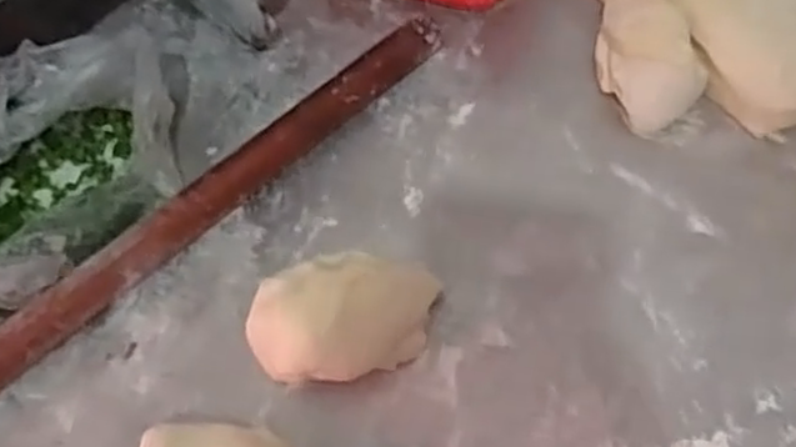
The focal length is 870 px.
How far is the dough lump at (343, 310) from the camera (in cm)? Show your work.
Edges: (246, 319), (430, 314)
Actual span ≈ 10.9 cm
Span in the image = sqrt((430 - 246)^2 + (319 - 314)^2) = 184 px
Depth = focal length * actual span / span in the image = 870 * 10.9 / 184 = 51.5 cm
